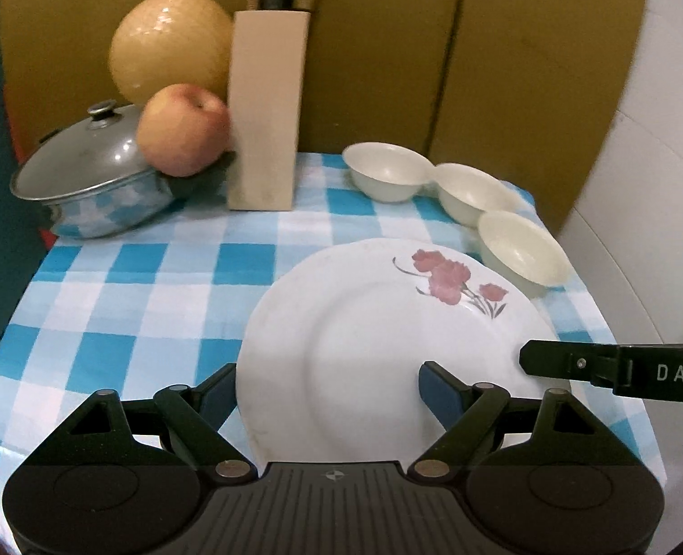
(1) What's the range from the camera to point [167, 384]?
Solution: 8 inches
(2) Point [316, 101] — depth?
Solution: 17 inches
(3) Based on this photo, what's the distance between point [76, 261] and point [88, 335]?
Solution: 4 inches
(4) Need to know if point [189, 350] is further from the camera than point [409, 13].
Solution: no
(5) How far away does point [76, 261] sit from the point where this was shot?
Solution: 11 inches
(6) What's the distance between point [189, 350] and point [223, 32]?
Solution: 12 inches
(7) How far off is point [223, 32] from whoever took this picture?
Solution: 10 inches
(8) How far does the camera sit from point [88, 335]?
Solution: 9 inches
